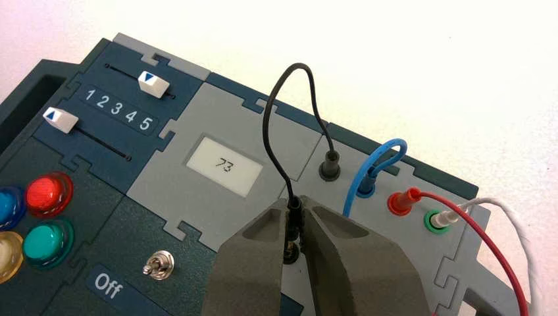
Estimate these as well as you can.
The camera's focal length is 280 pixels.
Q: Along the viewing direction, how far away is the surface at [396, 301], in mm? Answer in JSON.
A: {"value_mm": 70}
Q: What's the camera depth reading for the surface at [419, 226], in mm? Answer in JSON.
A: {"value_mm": 165}
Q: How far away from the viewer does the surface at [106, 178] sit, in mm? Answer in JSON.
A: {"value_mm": 196}
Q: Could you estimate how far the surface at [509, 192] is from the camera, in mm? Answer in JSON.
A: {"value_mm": 247}
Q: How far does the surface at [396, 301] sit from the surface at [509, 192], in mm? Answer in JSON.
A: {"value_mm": 250}
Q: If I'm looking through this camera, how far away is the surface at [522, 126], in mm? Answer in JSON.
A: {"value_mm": 265}
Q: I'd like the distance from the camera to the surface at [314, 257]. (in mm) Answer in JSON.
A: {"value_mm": 112}
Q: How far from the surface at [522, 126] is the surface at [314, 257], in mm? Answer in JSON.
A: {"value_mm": 277}
